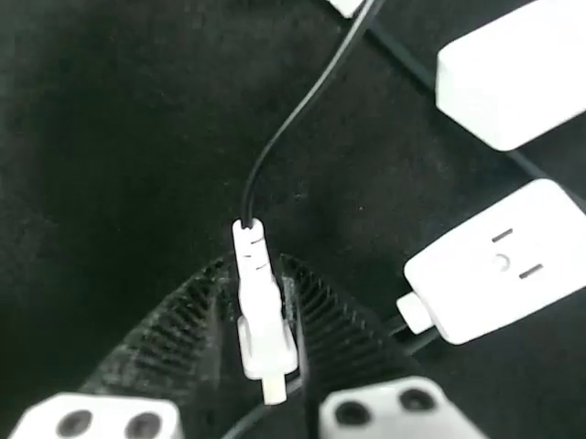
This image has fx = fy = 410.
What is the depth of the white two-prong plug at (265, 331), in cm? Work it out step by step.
Physical size ≈ 5.3 cm
Opposite edges: (250, 227), (276, 404)
Size in pixels = √((276 - 250)² + (404 - 227)²) = 179 px
Depth = focal length × physical size / size in pixels = 410 × 5.3 / 179 = 12.1 cm
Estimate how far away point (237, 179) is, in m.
0.141
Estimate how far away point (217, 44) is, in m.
0.137
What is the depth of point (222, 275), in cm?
11.9
